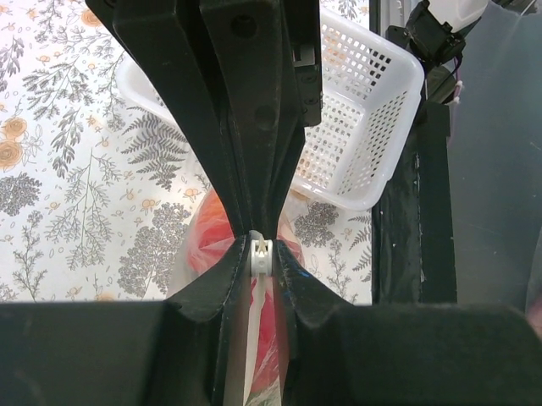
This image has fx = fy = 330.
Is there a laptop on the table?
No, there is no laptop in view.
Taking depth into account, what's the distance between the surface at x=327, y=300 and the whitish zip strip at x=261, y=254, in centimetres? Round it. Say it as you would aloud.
six centimetres
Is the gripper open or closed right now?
It is closed, with its tips pinching a thin white strip.
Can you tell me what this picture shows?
A black gripper holds a thin white strip in front of a clear plastic bag with something red inside, on a table with a floral-patterned covering and a white perforated basket.
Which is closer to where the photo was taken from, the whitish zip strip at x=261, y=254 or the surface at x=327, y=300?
the surface at x=327, y=300
